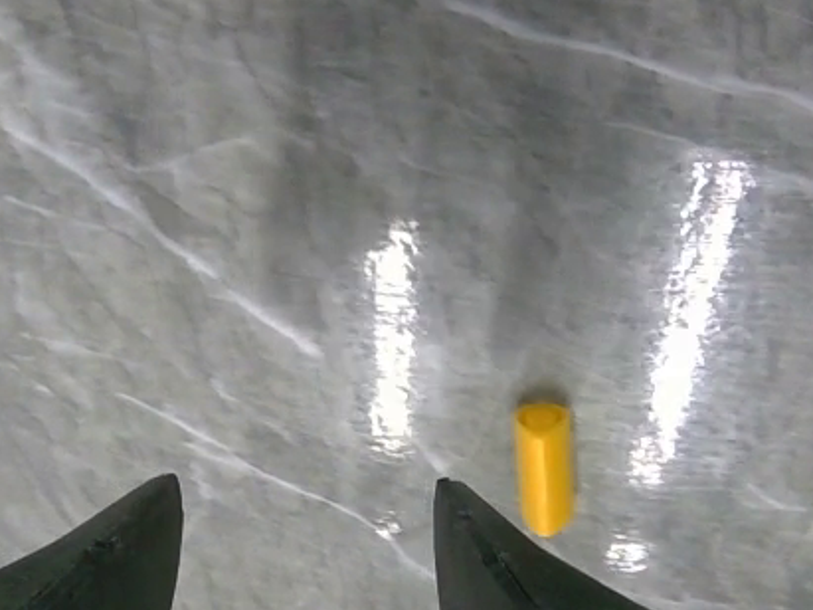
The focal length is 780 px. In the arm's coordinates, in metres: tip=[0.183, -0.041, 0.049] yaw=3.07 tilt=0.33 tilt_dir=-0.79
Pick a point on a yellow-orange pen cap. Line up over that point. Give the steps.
Yellow-orange pen cap: pixel (542, 466)
Going straight down, the gripper lands at: (356, 376)
Error right in the image ≈ 0.045 m
Error up in the image ≈ -0.009 m
Image right, in the arm's axes = (cos(yaw), sin(yaw)) = (cos(3.07), sin(3.07)) = (-0.997, 0.072)
Image up, in the arm's axes = (-sin(yaw), cos(yaw)) = (-0.072, -0.997)
Move = error right × image right + error up × image up = 0.045 × (-0.997, 0.072) + (-0.009) × (-0.072, -0.997) = (-0.044, 0.012) m
Goal = tip + move = (0.183, -0.041) + (-0.044, 0.012) = (0.139, -0.029) m
Distance to move = √((-0.044)² + 0.012²) = 0.046 m
Lined up to begin with (within 0.02 m)? 0.046 ≥ 0.02, so no
